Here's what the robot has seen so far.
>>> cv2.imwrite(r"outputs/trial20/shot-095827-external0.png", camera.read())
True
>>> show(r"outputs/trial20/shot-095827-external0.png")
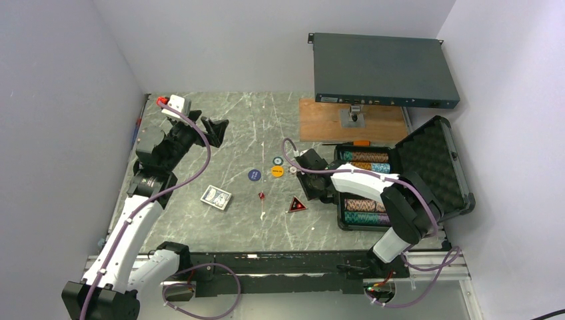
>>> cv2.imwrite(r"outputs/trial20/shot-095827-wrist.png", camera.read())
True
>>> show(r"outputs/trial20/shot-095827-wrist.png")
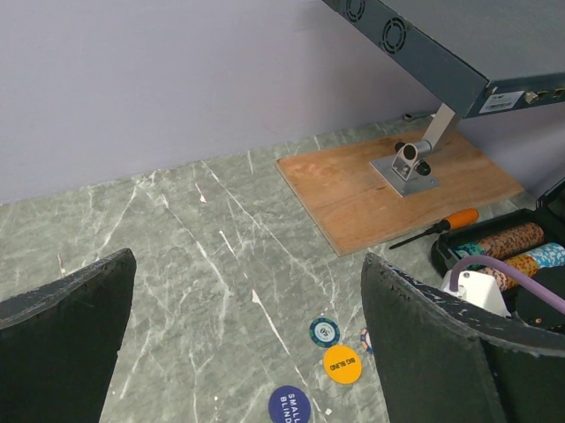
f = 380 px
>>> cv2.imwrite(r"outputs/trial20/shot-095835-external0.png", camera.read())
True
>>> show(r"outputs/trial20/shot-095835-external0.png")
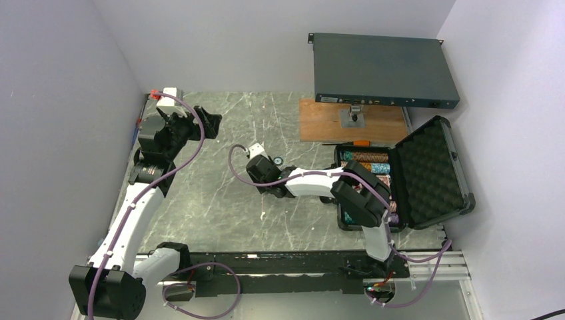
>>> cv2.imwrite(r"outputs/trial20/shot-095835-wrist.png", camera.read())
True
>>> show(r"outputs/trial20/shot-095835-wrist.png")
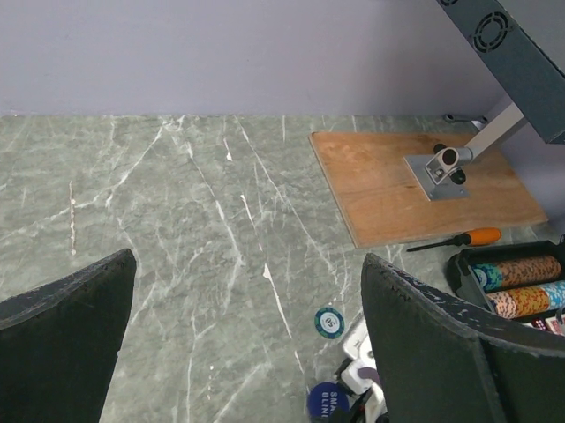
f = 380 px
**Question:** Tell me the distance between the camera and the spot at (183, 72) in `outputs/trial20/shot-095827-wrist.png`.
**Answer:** 545 millimeters

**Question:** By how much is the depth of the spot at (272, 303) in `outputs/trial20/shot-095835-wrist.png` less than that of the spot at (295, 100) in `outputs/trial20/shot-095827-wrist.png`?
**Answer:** 218 millimeters

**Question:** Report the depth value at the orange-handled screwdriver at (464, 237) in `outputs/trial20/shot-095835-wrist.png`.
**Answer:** 633 millimeters

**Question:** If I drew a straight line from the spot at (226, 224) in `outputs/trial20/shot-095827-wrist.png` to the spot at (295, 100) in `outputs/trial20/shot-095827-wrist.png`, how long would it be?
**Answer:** 268 millimeters

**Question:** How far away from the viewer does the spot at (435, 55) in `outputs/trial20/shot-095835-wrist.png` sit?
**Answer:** 679 millimeters

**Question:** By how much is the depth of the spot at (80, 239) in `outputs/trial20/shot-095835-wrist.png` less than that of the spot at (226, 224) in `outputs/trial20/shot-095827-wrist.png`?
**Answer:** 154 millimeters

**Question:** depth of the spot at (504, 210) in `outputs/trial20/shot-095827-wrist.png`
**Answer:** 712 millimeters

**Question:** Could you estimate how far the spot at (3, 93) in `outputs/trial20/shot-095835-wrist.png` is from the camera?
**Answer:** 466 millimeters

